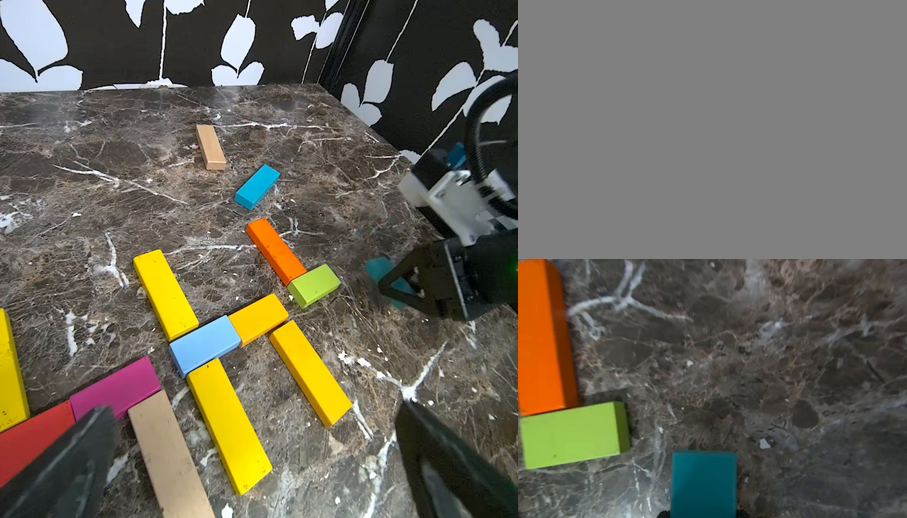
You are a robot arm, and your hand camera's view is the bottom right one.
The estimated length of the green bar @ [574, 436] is 6.3 cm.
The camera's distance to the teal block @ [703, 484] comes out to 8.6 cm.
